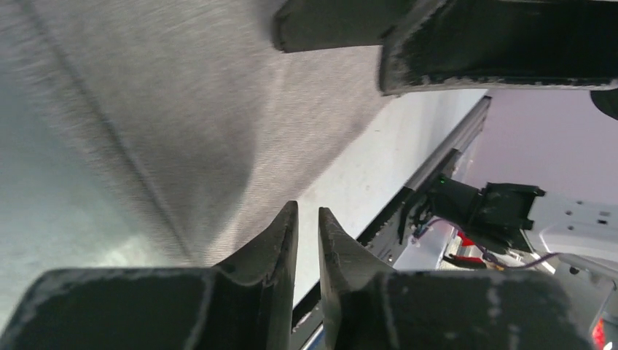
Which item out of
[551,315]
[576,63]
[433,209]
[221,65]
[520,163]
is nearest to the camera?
[551,315]

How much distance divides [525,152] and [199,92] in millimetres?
751

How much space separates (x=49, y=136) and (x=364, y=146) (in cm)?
21.2

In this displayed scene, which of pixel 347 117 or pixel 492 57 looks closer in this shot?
pixel 492 57

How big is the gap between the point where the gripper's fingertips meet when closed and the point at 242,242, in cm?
5.4

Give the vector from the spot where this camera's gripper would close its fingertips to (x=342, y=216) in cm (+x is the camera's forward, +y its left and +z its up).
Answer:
(13.3, -3.1, -1.9)

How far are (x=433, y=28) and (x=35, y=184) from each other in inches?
4.75

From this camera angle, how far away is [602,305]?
0.91 m

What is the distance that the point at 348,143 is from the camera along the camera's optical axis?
0.777ft

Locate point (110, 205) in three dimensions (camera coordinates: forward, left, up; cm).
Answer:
(11.5, 7.4, -1.1)

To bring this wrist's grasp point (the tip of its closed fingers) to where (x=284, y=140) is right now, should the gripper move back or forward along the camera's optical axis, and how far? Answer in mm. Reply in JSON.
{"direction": "forward", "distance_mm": 26}

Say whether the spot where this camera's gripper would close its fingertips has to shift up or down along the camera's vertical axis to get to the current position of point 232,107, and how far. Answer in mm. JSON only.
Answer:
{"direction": "up", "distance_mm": 48}

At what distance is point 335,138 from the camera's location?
219 mm

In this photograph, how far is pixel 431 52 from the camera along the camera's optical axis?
75mm

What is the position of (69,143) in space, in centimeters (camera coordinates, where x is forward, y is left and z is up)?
(9.8, 7.6, 1.0)

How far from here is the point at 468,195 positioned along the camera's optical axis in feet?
1.47

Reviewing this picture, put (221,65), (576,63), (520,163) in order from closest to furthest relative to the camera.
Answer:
(576,63) → (221,65) → (520,163)

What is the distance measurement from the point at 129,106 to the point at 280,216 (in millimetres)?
67

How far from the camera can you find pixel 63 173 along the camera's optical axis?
0.10 meters

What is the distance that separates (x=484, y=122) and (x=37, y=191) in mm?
775

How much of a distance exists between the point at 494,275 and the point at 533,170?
0.80 meters

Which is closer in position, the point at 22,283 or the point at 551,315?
the point at 551,315

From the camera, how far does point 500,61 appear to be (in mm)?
85

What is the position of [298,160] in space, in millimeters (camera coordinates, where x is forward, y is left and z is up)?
(194, 7, 10)

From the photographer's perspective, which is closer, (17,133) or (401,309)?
(401,309)

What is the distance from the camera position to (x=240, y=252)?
89 millimetres

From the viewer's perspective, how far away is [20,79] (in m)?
0.08
